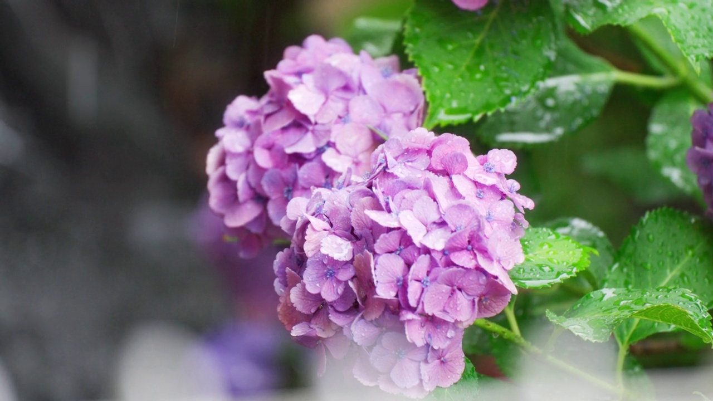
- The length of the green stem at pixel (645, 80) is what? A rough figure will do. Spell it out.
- Five centimetres.
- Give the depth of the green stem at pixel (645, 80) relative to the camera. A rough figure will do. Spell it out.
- Sixty-eight centimetres.
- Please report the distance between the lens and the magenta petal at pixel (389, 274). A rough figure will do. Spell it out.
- Forty-three centimetres.
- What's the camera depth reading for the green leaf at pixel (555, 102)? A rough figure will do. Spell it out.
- Sixty-three centimetres.
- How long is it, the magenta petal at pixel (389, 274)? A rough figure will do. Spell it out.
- Two centimetres.
